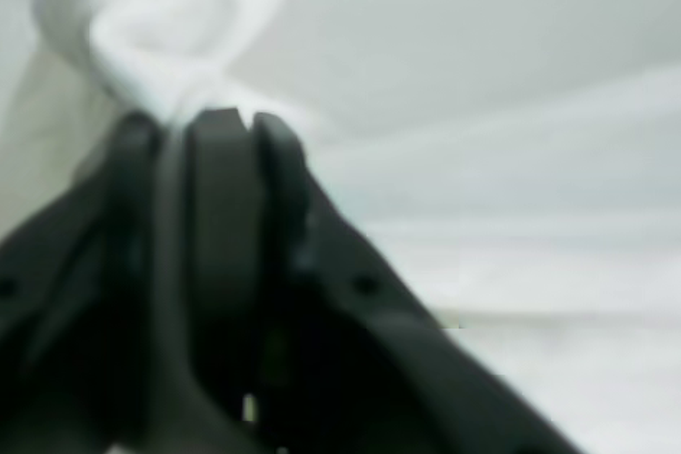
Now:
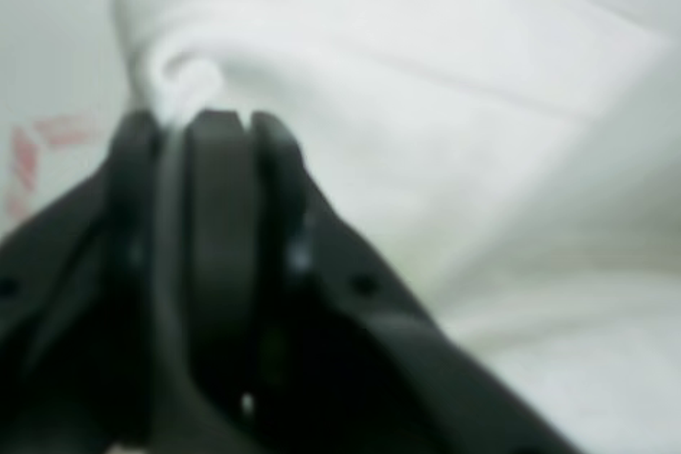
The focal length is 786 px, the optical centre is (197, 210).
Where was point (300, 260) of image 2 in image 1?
on the gripper
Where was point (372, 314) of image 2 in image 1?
on the gripper
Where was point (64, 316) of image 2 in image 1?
on the gripper
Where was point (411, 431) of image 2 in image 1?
on the gripper
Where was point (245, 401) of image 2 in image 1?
on the gripper
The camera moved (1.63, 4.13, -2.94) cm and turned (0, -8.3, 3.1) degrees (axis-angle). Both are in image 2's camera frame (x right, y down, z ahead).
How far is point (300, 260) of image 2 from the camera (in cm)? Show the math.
Same point in image 1: it moves with the camera, so can't triangulate
Depth by eye ≈ 9.1 cm
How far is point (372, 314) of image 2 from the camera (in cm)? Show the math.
Same point in image 1: it moves with the camera, so can't triangulate
Depth by eye ≈ 8.1 cm
